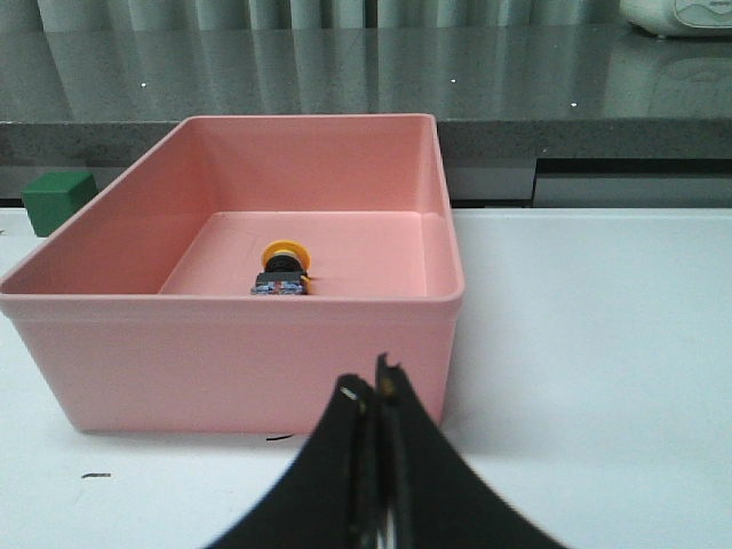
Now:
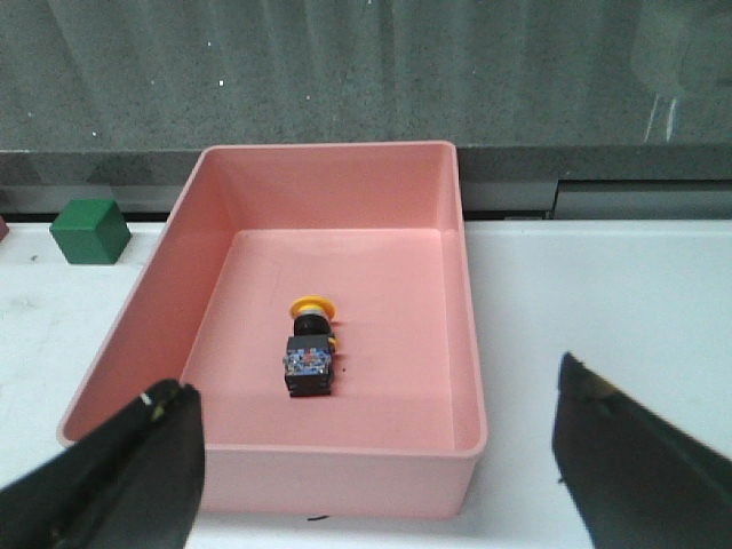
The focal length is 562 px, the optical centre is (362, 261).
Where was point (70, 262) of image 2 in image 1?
[38, 234]
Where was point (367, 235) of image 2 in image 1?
[347, 215]
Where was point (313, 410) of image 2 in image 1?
hidden
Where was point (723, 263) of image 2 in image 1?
[705, 237]
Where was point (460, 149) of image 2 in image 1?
[439, 122]
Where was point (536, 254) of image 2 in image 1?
[517, 230]
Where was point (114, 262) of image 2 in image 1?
hidden
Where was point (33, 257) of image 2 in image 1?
[0, 232]
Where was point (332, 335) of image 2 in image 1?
[304, 275]
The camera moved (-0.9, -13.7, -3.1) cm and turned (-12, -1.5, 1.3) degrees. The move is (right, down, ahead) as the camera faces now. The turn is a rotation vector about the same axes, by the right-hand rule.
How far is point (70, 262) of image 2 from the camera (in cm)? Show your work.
Same point in image 1: (38, 234)
Lens distortion: small
Without the rotation = (38, 234) rotated by (12, 1.5, -1.3) degrees = (46, 122)
Parallax in y = 122 - 262 = -140 px
Pixels from centre = 122 - 261 = -139 px
Depth = (focal length · move down - pixels from centre · move ahead) / parallax = (562 · (-13.7) - (-139) · (-3.1)) / (-140) = (-7699.4 - 430.9) / (-140) = -8130.3 / (-140) = 58.1 cm
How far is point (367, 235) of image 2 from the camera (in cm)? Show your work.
Same point in image 1: (347, 215)
Lens distortion: small
Without the rotation = (347, 215) rotated by (12, 1.5, -1.3) degrees = (359, 93)
Parallax in y = 93 - 235 = -142 px
Pixels from centre = 93 - 261 = -168 px
Depth = (focal length · move down - pixels from centre · move ahead) / parallax = (562 · (-13.7) - (-168) · (-3.1)) / (-142) = (-7699.4 - 520.8) / (-142) = -8220.2 / (-142) = 57.9 cm
